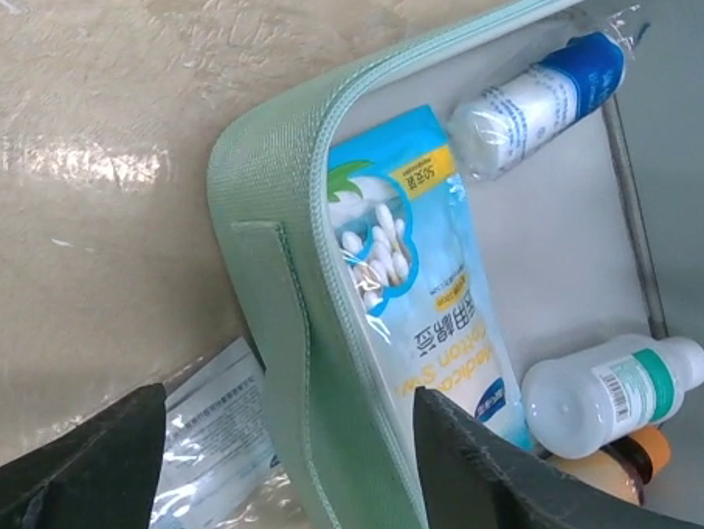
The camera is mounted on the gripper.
Prompt: Does the camera see pixel column 303, row 224 from a shorter distance than pixel column 537, row 374? Write 1 for yes and 0 for no.
Response: 1

Prompt: Pixel column 98, row 368 and pixel column 282, row 207: which is further from the camera?
Response: Pixel column 98, row 368.

Prompt: How far is pixel column 300, row 441 away from pixel column 411, row 518?
Response: Around 4.1cm.

Prompt: What's the z-distance of pixel column 115, row 241 from the camera?
Response: Around 20.3cm.

Prompt: Judging from the image, how far is pixel column 282, row 207 from pixel column 537, row 374?
Response: Around 17.9cm.

Prompt: Let me know whether pixel column 300, row 441 is farther from the camera than 10cm. Write 1 for yes and 0 for no.
Response: 1

Prompt: Checking: how far is pixel column 411, row 518 from my camera right now?
Response: Around 17.9cm.

Prompt: Report the point-to-point distance between pixel column 115, row 241 and pixel column 303, row 224.
Response: Around 8.6cm.

